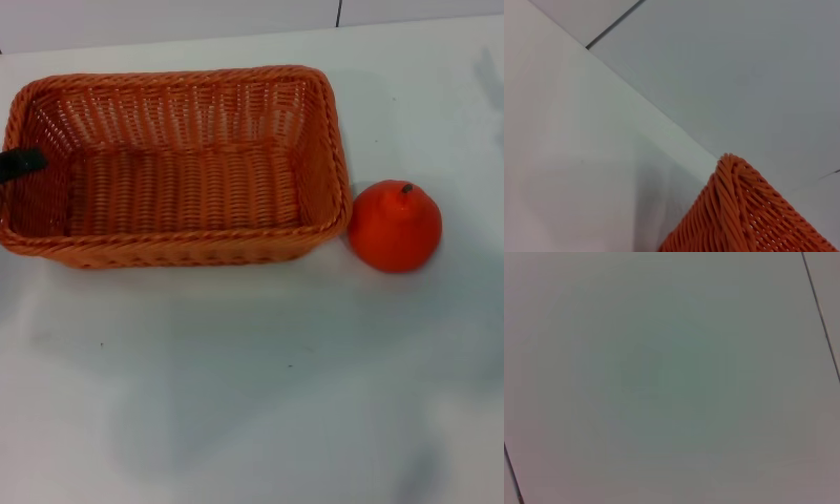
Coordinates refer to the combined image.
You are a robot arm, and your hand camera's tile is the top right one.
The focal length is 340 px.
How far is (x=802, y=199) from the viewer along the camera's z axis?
57.5cm

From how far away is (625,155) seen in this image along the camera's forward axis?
0.317 meters

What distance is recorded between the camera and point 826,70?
1.204 ft

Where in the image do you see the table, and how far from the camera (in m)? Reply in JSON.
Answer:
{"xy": [565, 158], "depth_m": 0.252}

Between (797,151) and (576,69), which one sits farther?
(797,151)

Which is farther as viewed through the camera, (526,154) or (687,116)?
(687,116)

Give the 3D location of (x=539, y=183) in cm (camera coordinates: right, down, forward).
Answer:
(-8.6, 3.7, 22.1)

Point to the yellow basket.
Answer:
[742, 219]

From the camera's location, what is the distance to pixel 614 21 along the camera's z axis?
32.6 centimetres

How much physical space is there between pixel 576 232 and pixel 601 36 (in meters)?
0.195

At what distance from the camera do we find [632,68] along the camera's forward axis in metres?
0.368

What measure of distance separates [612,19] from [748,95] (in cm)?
17.7

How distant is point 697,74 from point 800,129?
165mm

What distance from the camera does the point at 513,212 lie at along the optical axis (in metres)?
0.197

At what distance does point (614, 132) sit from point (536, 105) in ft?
0.269

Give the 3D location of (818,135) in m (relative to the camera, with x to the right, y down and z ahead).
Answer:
(0.193, 0.012, 0.450)

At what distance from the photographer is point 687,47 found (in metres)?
0.350

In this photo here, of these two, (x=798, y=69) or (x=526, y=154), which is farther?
(x=798, y=69)

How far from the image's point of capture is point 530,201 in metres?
0.209
